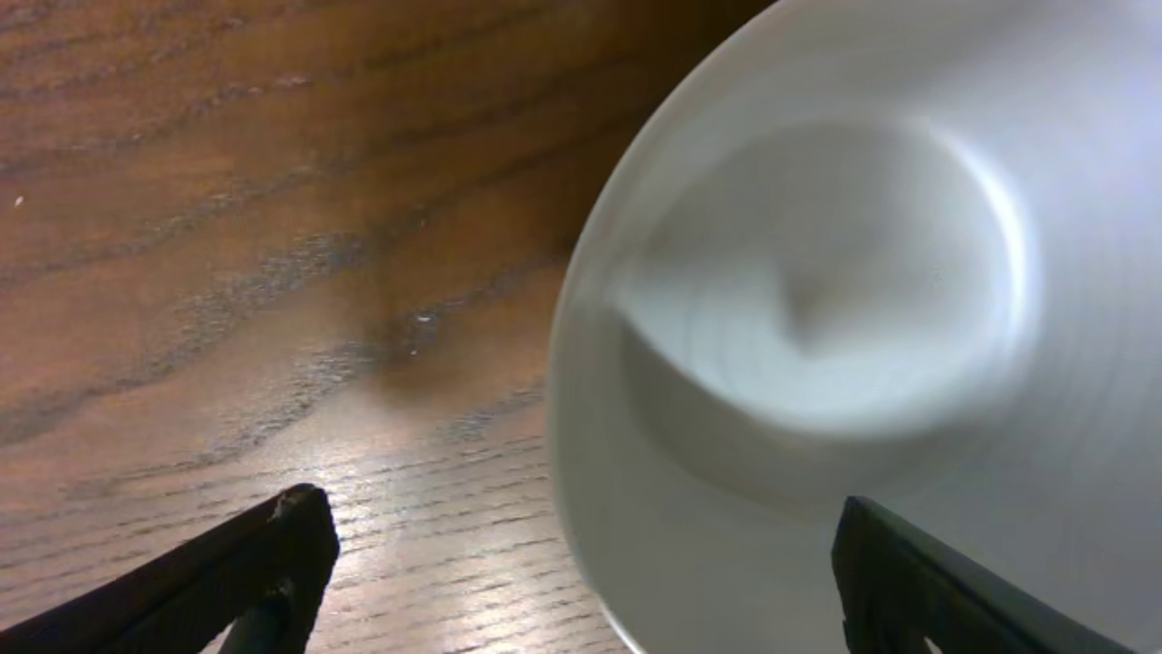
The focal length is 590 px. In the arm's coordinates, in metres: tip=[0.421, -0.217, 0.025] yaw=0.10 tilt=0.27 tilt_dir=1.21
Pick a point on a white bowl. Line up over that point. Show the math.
White bowl: at (872, 273)
Going straight down, the gripper lands at: (574, 540)
Gap right in the picture ~ 0.068 m
Gap up in the picture ~ 0.039 m
Picture right, in the arm's axes = (cos(yaw), sin(yaw)) = (cos(0.10), sin(0.10)) = (0.995, 0.100)
Picture up, in the arm's axes = (-sin(yaw), cos(yaw)) = (-0.100, 0.995)
Move = gap right * picture right + gap up * picture up = 0.068 * (0.995, 0.100) + 0.039 * (-0.100, 0.995) = (0.064, 0.046) m
Goal = tip + move = (0.421, -0.217) + (0.064, 0.046) = (0.485, -0.171) m
Distance to move = sqrt(0.064**2 + 0.046**2) = 0.079 m
Lined up to begin with (within 0.02 m)? 0.079 >= 0.02, so no
